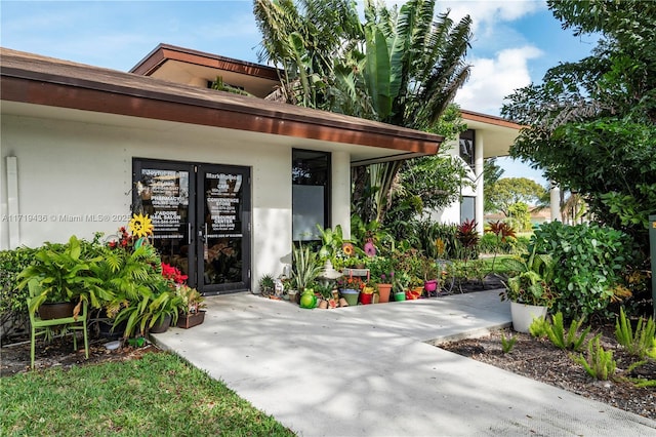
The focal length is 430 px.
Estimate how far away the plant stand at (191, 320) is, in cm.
548.4
